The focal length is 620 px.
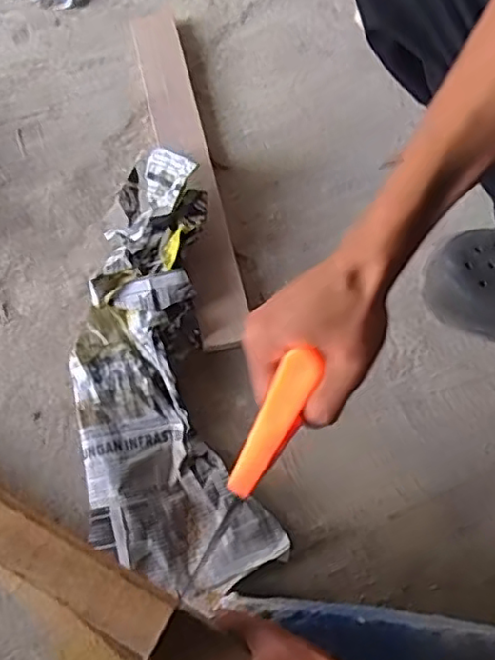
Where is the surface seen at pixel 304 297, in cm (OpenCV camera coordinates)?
(3.2, -1.9, 36.0)

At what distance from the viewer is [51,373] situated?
0.646 meters

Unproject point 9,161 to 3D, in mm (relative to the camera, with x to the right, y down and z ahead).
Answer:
(-291, -206, 735)

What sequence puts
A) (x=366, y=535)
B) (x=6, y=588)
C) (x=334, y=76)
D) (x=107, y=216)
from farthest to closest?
(x=334, y=76)
(x=107, y=216)
(x=366, y=535)
(x=6, y=588)

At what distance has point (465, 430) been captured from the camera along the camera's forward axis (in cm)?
63.4

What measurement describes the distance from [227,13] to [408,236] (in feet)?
2.036

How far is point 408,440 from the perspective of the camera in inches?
24.84

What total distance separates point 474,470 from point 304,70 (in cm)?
53.4

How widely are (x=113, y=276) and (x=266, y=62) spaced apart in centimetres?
38.7

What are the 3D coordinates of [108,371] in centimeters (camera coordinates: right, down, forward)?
(-14.0, 4.1, 61.2)

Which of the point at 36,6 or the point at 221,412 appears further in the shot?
the point at 36,6

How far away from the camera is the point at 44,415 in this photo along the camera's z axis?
63.2cm

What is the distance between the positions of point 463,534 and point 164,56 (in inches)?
26.46

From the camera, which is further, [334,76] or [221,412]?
[334,76]

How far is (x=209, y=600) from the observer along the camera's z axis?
0.566m

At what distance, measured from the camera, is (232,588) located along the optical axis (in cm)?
56.5

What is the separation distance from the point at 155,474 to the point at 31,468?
129mm

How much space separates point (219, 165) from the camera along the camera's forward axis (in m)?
0.736

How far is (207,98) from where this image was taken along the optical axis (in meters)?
0.779

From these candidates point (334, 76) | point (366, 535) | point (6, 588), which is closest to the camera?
point (6, 588)

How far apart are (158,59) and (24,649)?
0.696 metres

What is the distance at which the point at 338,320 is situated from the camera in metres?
0.346
